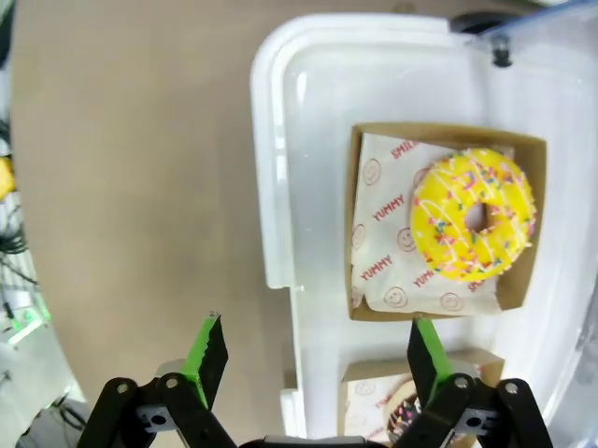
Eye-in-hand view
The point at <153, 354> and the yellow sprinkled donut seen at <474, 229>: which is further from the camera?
point at <153, 354>

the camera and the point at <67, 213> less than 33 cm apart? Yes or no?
Yes.

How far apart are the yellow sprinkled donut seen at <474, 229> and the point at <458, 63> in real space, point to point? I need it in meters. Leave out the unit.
0.117

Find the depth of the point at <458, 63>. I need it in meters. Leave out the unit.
0.197

